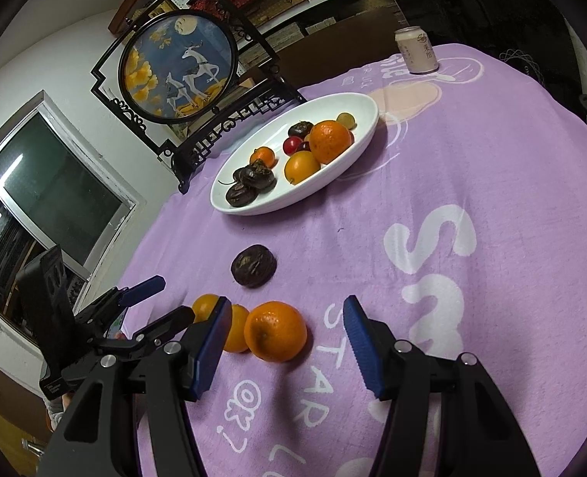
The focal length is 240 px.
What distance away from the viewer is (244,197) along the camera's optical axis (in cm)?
28.5

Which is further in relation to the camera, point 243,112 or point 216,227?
point 243,112

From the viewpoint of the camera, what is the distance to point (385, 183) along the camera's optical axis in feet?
0.65

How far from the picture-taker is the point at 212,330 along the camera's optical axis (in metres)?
0.09

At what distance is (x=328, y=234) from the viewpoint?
200mm

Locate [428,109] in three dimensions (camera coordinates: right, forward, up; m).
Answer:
(0.167, 0.226, 0.159)

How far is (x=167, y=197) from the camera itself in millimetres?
1375

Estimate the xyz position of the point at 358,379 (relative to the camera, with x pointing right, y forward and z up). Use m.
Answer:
(0.038, 0.116, -0.081)

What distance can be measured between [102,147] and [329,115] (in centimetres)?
140.0

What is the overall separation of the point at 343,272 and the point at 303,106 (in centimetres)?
31.9

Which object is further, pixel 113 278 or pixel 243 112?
pixel 113 278

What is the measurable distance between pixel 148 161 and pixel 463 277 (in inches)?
63.78

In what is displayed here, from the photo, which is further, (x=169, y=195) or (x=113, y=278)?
(x=169, y=195)

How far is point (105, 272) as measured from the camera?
1.03m

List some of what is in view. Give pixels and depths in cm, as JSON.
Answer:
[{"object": "dark fruit", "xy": [253, 265], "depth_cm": 20.0}, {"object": "mandarin", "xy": [275, 331], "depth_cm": 13.2}]

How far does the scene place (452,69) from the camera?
0.26 metres

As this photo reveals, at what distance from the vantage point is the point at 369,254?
0.545 feet

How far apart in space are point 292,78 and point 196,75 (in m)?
0.77
